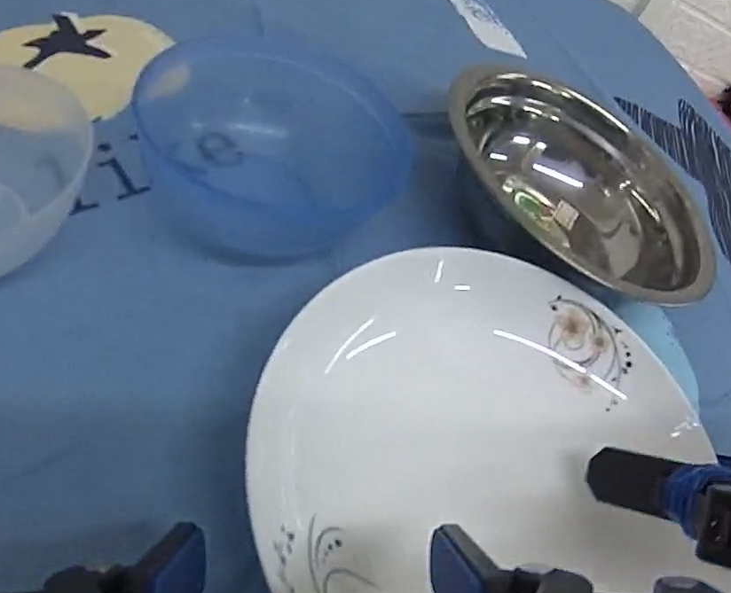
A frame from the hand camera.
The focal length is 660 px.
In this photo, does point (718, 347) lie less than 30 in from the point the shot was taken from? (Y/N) Y
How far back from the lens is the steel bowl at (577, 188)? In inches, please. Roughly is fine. around 13 in
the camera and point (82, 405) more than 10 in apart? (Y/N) N
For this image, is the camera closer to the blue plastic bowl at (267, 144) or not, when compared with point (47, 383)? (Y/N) N
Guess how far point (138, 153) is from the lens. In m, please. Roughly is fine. around 0.26 m
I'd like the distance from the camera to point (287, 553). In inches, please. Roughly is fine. around 6 in
